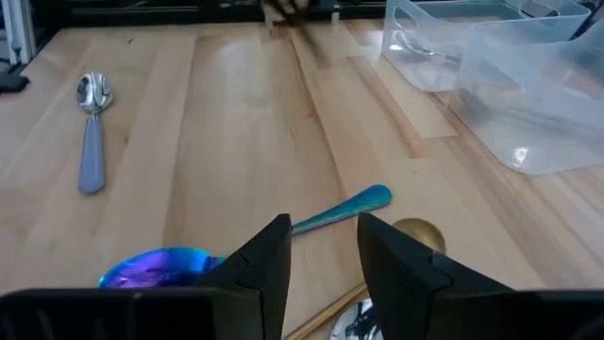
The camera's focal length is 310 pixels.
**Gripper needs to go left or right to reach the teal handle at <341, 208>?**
right

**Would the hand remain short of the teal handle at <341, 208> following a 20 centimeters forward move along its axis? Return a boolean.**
false

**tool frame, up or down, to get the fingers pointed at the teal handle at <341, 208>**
down

